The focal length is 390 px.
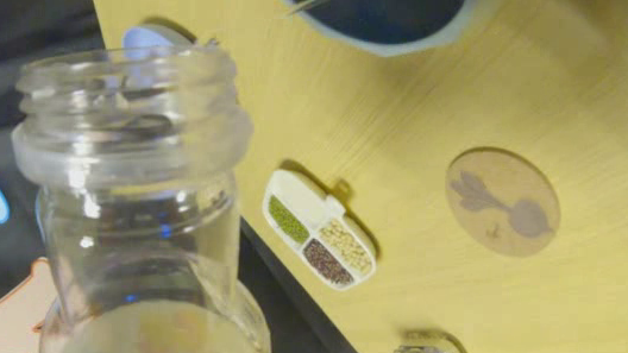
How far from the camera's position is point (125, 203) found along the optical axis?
0.202 feet

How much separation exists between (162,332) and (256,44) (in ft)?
0.943

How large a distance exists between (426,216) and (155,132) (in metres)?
0.268

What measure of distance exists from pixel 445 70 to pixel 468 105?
25mm

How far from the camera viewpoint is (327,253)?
42.1 cm

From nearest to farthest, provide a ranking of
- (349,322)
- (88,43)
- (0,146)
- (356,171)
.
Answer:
(356,171), (349,322), (0,146), (88,43)

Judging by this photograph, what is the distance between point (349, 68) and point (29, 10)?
893 mm

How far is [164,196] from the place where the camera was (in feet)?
0.213

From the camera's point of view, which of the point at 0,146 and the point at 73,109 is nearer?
the point at 73,109

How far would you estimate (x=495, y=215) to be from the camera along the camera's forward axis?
24.6cm

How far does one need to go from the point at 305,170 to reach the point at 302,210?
54 mm

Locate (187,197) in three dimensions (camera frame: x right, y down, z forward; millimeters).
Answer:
(-23, 4, 68)

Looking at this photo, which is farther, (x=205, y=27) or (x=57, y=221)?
(x=205, y=27)

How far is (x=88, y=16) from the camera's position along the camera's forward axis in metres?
0.821

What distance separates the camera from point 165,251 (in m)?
0.069

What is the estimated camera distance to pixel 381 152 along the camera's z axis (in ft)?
0.970

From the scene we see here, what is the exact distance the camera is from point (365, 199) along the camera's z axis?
1.119 ft

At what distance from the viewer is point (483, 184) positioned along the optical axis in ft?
0.792

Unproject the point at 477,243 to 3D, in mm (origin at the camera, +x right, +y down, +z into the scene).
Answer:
(126, 49, 271)

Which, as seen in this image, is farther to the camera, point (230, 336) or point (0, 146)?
point (0, 146)

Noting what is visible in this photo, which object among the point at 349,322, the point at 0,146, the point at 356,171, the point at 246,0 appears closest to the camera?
the point at 246,0

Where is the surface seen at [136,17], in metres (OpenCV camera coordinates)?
(-0.185, -0.223, 0.390)

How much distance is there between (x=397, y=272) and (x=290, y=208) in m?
0.139
